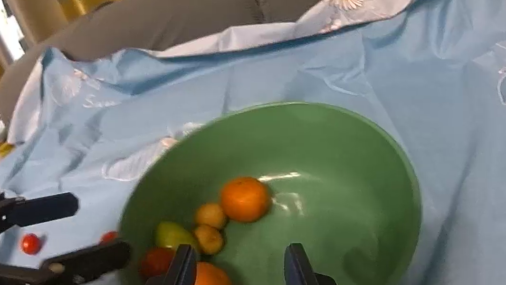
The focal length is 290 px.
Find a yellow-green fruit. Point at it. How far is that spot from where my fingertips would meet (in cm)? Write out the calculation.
Where the fingertips would meet: pixel (245, 257), depth ≈ 12.9 cm
Yellow-green fruit: pixel (208, 237), depth ≈ 24.2 cm
Forward = object depth − fingertip depth = 24.2 − 12.9 = 11.3 cm
Right of the fingertips ≈ -3.0 cm
Down from the fingertips ≈ 1.4 cm
Distance = √(forward² + right² + down²) = √(11.3² + (-3.0)² + 1.4²) = 11.8 cm
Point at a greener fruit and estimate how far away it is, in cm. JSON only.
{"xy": [168, 235], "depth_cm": 22.2}
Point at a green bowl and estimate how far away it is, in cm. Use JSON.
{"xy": [343, 183], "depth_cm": 23.8}
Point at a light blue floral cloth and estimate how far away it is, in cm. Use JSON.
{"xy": [480, 82], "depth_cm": 31.7}
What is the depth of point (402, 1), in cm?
37.8
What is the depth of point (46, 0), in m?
0.777
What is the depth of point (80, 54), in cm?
52.9
